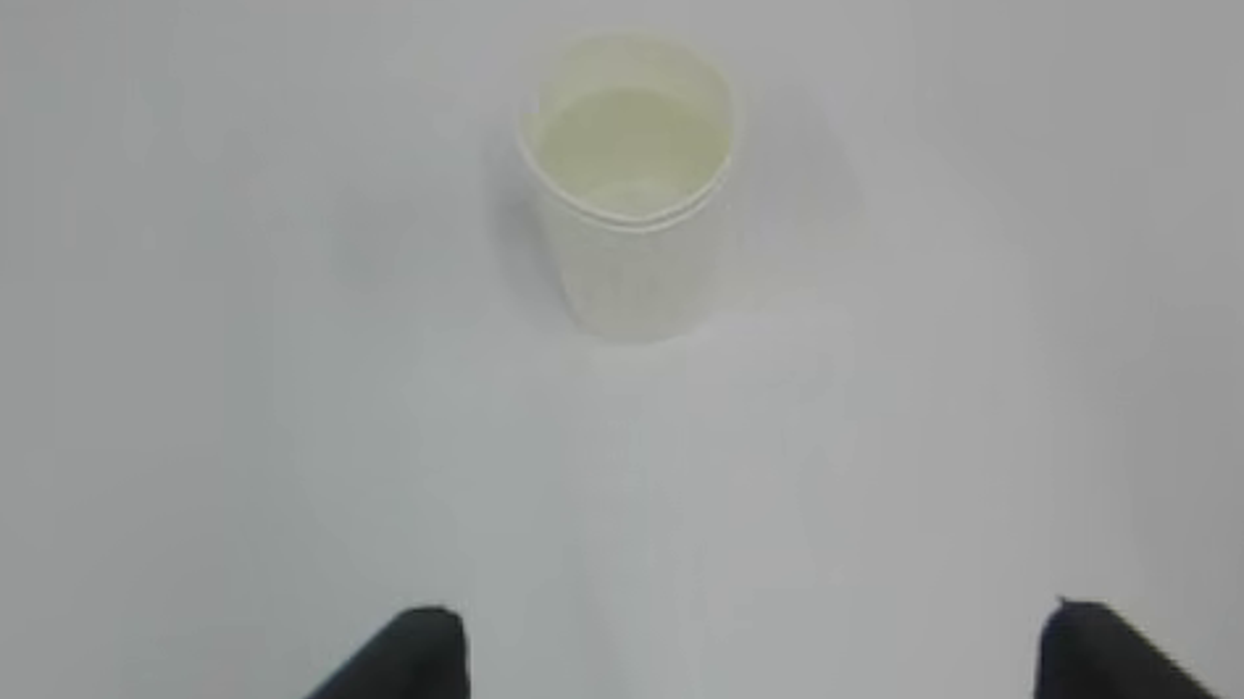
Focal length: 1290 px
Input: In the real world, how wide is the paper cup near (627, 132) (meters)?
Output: The paper cup near (627, 132): about 0.055 m.
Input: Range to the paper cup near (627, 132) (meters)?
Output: Maybe 0.434 m.
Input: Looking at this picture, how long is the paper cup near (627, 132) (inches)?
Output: That's around 4.0 in.
